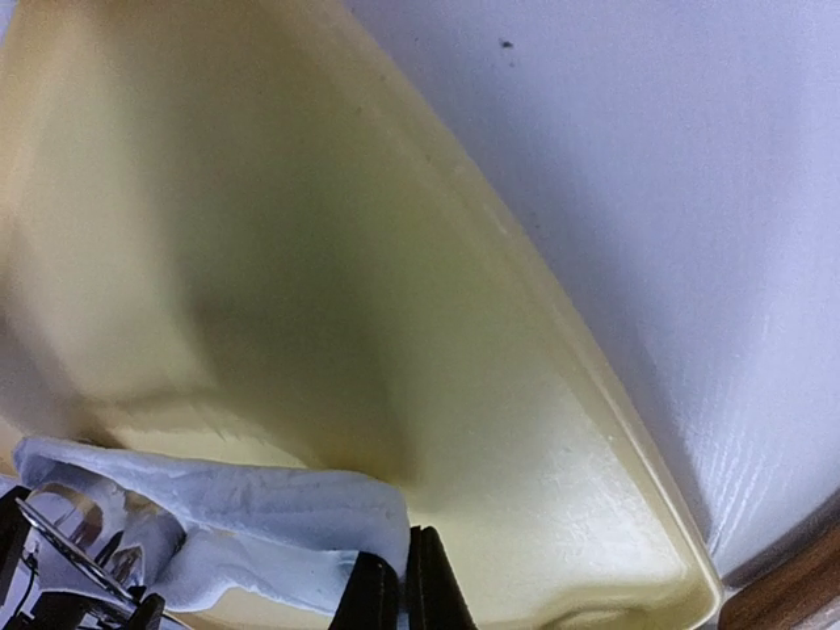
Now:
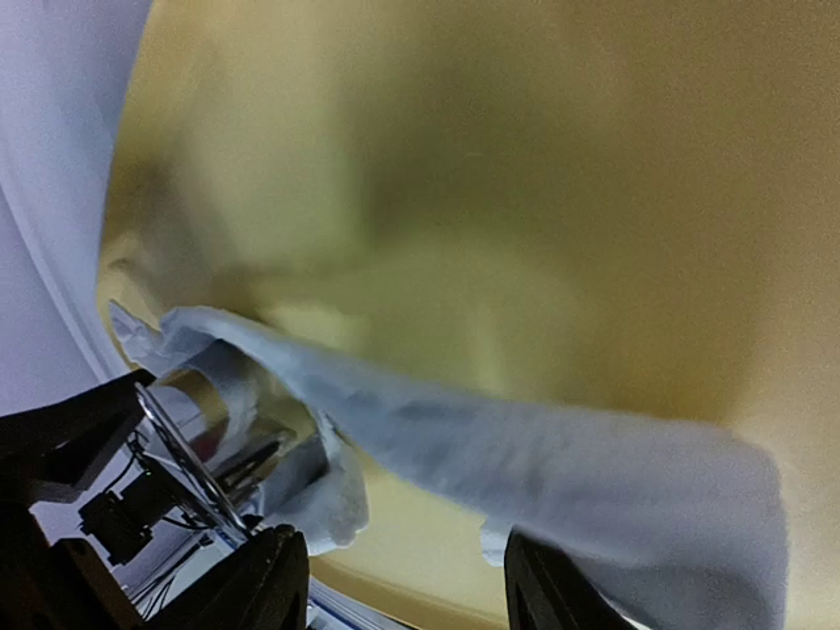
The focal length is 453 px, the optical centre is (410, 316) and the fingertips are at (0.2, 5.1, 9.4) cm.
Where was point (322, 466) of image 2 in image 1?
[182, 537]
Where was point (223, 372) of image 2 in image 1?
[76, 476]
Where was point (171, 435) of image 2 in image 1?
[55, 536]
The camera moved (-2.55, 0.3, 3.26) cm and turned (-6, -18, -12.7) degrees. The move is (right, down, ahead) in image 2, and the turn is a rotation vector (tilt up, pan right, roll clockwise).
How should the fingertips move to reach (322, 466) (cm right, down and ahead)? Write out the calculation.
Same point in image 1: (182, 537)
Lens distortion: too large to triangulate
Depth by eye ≈ 12.6 cm
Right of the camera ≈ -2.6 cm
Down from the camera ≈ 4.4 cm
From the fingertips = (right, down, depth) − fingertips = (-2.6, 4.4, 12.6) − (0.2, 5.1, 9.4) = (-2.8, -0.7, 3.2) cm
Would closing now pinch that exact spot? no
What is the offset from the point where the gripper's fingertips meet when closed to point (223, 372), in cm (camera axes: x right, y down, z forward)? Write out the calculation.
Same point in image 1: (76, 476)
Lens distortion: too large to triangulate
Depth by eye ≈ 11.8 cm
Right of the camera ≈ -5.2 cm
Down from the camera ≈ 1.6 cm
From the fingertips = (right, down, depth) − fingertips = (-5.2, 1.6, 11.8) − (0.2, 5.1, 9.4) = (-5.4, -3.5, 2.4) cm
Would closing now pinch that exact spot? no
